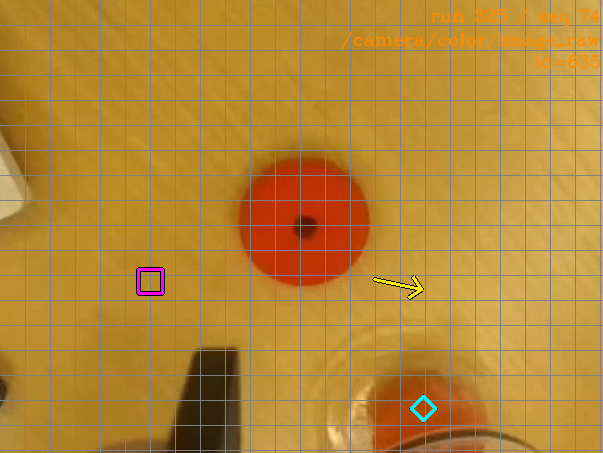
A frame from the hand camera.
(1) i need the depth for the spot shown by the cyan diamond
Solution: 11.3 inches
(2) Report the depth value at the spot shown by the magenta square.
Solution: 11.1 inches
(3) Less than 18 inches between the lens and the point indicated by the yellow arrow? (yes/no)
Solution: Yes
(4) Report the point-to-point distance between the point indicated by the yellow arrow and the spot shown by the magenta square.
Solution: 3.2 inches
